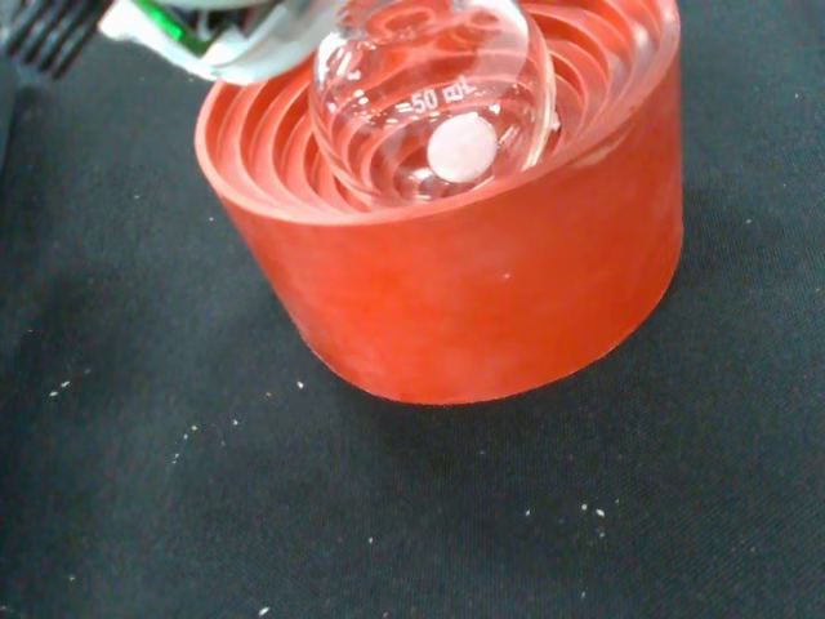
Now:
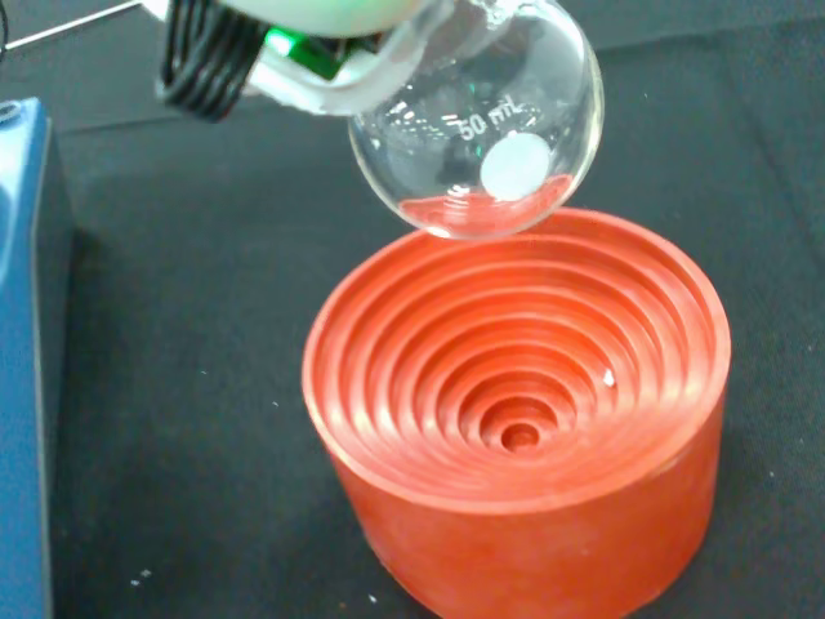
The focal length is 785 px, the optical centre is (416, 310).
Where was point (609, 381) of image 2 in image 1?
[554, 125]
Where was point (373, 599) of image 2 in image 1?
[301, 385]
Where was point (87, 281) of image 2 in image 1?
[27, 131]
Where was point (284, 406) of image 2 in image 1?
[219, 221]
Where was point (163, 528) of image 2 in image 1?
[87, 342]
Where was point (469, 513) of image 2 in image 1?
[361, 226]
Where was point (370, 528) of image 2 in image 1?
[284, 296]
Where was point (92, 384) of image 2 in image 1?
[25, 221]
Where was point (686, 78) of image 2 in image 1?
out of view
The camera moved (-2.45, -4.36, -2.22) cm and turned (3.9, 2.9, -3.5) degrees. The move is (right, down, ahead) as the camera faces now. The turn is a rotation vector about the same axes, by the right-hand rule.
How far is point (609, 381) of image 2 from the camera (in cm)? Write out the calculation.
Match in image 1: (554, 125)
Lens distortion: small
With the camera's turn undone = (554, 125) rotated by (-3.9, -2.9, 3.5) degrees = (521, 189)
Shift in y = 189 - 381 = -192 px
Pixels from centre = 189 - 310 = -121 px
Depth = (focal length × move down - pixels from centre × move ahead) / shift = (785 × (-4.36) - (-121) × (-2.22)) / (-192) = (-3422.6 - 268.62) / (-192) = -3691.22 / (-192) = 19.2 cm
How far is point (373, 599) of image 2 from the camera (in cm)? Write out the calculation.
Match in image 1: (301, 385)
Lens distortion: small
With the camera's turn undone = (301, 385) rotated by (-3.9, -2.9, 3.5) degrees = (253, 432)
Shift in y = 432 - 599 = -167 px
Pixels from centre = 432 - 310 = 122 px
Depth = (focal length × move down - pixels from centre × move ahead) / shift = (785 × (-4.36) - 122 × (-2.22)) / (-167) = (-3422.6 - (-270.84)) / (-167) = -3151.76 / (-167) = 18.9 cm
